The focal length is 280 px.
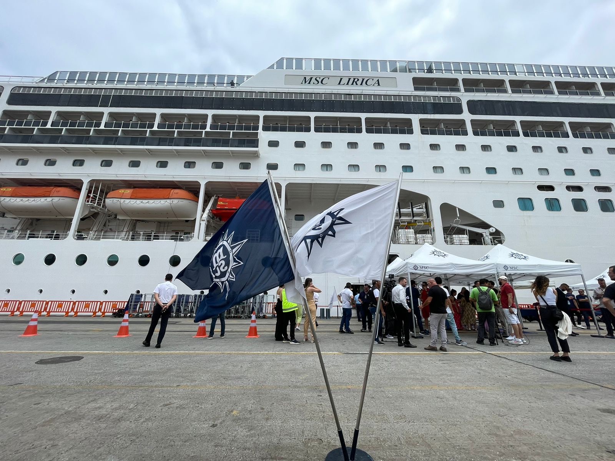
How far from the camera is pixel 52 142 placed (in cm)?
1833

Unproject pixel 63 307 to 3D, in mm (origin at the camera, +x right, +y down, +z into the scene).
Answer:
(-12687, 4029, 14461)

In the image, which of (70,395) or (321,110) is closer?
(70,395)

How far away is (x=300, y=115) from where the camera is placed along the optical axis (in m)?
20.9

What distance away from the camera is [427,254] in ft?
30.5

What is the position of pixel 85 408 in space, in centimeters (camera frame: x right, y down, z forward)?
(-219, 175, 274)

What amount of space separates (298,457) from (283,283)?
1347mm

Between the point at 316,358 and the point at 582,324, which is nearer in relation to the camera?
the point at 316,358

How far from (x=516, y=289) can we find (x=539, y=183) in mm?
7581

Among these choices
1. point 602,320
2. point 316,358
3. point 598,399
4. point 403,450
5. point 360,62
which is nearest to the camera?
point 403,450

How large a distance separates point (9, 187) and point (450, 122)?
31126 mm

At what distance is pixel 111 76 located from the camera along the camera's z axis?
79.6ft

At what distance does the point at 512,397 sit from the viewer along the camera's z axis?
3.10 meters

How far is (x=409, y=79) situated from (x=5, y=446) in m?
27.3

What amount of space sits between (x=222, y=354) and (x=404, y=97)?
22498 millimetres

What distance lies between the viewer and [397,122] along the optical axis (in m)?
21.4

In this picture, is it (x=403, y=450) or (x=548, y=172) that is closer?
(x=403, y=450)

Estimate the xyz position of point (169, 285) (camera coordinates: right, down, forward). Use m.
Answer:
(-2.96, 1.18, 5.96)

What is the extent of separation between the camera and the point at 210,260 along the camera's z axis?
11.4 feet

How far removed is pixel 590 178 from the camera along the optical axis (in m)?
18.4

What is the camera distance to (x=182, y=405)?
283 cm

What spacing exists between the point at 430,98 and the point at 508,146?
6.65 m

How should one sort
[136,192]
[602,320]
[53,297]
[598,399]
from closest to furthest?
[598,399] < [602,320] < [53,297] < [136,192]
